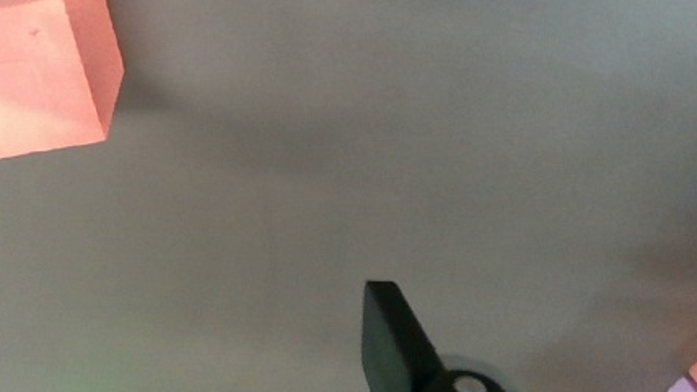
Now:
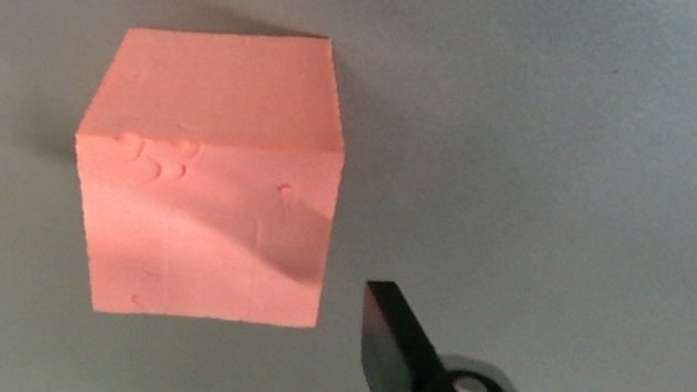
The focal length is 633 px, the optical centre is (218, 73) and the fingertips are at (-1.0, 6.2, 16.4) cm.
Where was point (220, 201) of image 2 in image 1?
out of view
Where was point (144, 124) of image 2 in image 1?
out of view
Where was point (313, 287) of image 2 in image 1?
[89, 104]
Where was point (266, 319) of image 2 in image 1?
[71, 142]
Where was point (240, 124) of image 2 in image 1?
out of view
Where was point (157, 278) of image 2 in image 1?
out of view
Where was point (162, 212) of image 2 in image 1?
out of view
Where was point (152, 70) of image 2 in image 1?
out of view
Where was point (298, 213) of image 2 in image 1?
[53, 49]
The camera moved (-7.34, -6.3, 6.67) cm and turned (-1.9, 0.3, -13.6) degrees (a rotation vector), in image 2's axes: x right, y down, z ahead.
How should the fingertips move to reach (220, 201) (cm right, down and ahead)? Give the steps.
Match in image 1: out of view, so can't triangulate
Estimated depth ≈ 15.3 cm
Right of the camera = (x - centre x) * depth / focal length = (220 - 218) * 15.3 / 633 = 0.0 cm
Down from the camera = (y - centre y) * depth / focal length = (201 - 73) * 15.3 / 633 = 3.1 cm
From the fingertips = (right, down, depth) - fingertips = (0.0, 3.1, 15.3) - (-1.0, 6.2, 16.4) = (1.0, -3.1, -1.1) cm
Is that point where the fingertips would close? no
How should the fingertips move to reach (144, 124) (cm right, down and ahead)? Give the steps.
Match in image 1: out of view, so can't triangulate
Estimated depth ≈ 15.2 cm
Right of the camera = (x - centre x) * depth / focal length = (144 - 218) * 15.2 / 633 = -1.8 cm
Down from the camera = (y - centre y) * depth / focal length = (124 - 73) * 15.2 / 633 = 1.2 cm
From the fingertips = (right, down, depth) - fingertips = (-1.8, 1.2, 15.2) - (-1.0, 6.2, 16.4) = (-0.8, -5.0, -1.2) cm
Is that point where the fingertips would close? no
